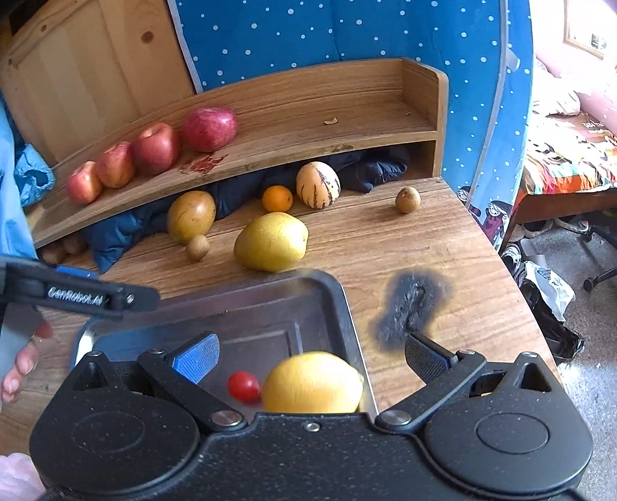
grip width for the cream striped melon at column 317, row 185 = 4.9 centimetres.
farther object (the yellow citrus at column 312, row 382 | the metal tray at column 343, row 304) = The metal tray.
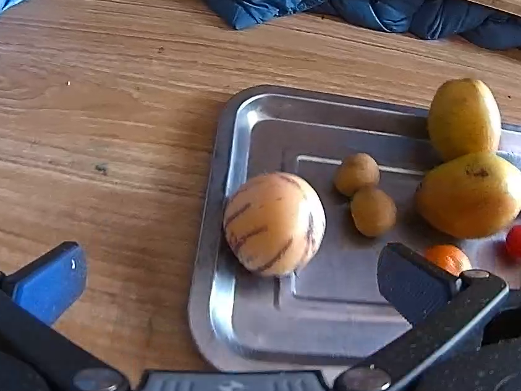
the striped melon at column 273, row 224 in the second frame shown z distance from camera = 21.3 centimetres.
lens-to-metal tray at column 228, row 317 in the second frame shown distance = 22.4 centimetres.
